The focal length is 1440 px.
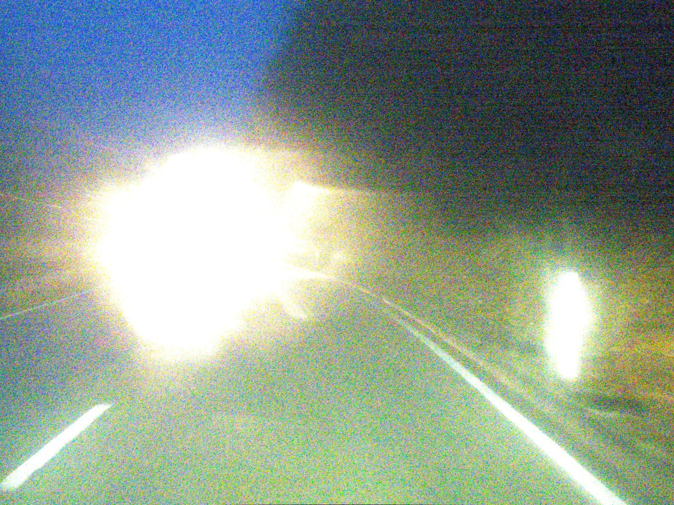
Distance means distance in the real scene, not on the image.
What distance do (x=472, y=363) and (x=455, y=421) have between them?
519cm

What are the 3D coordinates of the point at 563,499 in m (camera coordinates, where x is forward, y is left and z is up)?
(8.26, -1.29, -1.40)

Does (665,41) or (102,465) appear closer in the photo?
(102,465)

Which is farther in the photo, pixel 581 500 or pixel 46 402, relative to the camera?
pixel 46 402

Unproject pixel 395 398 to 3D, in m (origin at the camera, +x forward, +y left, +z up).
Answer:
(13.30, -0.54, -1.33)

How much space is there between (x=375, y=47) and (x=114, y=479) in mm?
39099

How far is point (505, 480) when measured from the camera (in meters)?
8.94

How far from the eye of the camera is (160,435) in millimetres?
10718

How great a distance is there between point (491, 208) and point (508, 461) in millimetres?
32095

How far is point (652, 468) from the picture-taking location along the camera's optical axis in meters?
8.67

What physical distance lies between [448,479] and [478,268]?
28.4 m

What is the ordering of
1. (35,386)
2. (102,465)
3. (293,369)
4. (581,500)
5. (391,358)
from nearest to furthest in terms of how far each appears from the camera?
(581,500) → (102,465) → (35,386) → (293,369) → (391,358)

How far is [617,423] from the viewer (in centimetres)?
1100

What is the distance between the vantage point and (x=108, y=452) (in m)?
9.98

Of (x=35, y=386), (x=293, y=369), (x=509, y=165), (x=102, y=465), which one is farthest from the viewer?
(x=509, y=165)

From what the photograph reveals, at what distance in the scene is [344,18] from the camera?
153ft

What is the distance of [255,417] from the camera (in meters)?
11.8

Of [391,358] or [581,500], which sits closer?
[581,500]

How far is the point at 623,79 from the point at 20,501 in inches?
834

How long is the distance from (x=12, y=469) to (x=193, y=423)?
211cm

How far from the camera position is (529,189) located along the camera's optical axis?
117ft

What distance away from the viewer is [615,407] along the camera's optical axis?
37.7 feet

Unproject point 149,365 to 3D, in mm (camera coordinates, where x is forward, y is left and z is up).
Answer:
(16070, 2083, -1249)
